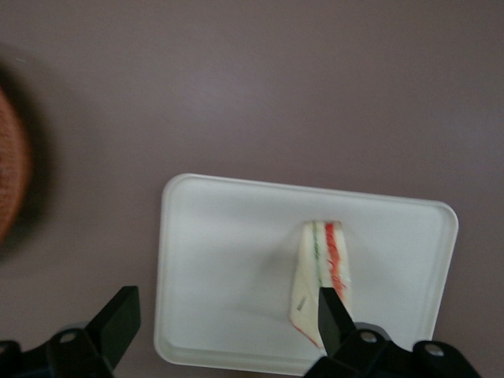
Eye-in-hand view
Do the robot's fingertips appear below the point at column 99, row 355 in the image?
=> No.
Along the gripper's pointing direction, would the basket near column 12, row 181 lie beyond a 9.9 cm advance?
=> yes
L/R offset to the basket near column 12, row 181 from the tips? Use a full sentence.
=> The side offset from the fingertips to the basket near column 12, row 181 works out to 24.9 cm to the left.
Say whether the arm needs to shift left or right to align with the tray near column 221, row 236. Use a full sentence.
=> The tray near column 221, row 236 is positioned to the gripper's left.
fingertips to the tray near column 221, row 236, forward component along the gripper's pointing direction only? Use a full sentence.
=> The remaining forward travel before the fingers are even with the tray near column 221, row 236 is 23.0 cm.
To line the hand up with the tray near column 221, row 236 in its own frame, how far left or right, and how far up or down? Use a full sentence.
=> To center the tray near column 221, row 236 on the tool axis, the gripper moves 2.9 cm to the left and 4.3 cm down.
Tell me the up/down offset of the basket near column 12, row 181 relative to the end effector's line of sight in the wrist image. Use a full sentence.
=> Aligning the fingers with the basket near column 12, row 181, as seen in the wrist camera, takes a vertical move of 3.7 cm up.
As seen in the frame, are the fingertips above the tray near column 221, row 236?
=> No.
